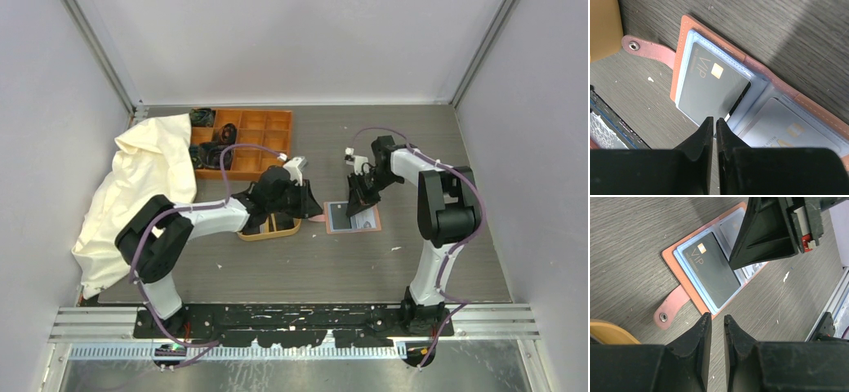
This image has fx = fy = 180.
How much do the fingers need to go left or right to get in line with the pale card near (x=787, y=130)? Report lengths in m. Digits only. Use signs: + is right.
0.053
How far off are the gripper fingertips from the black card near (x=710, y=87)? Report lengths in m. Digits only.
0.028
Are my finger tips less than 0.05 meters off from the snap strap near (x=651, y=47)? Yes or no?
No
